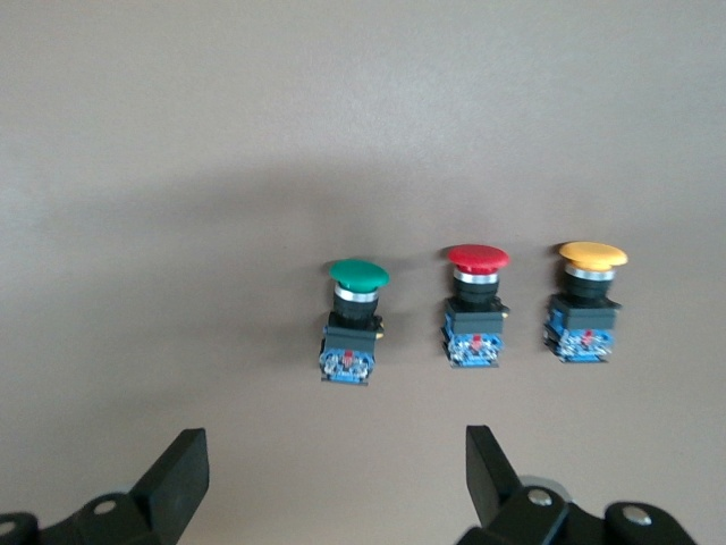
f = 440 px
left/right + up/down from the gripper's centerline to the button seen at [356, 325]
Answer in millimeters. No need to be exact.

6 to the right and 13 up

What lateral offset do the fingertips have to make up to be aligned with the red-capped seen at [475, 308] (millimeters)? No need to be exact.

83 to the right

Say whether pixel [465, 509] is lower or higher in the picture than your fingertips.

lower

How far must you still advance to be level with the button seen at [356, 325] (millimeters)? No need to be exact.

120

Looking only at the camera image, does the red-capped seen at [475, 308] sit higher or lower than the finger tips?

higher

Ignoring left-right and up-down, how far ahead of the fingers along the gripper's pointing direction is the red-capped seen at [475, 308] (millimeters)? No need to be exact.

122

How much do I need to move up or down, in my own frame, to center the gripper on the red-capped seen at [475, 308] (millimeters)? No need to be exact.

24 up

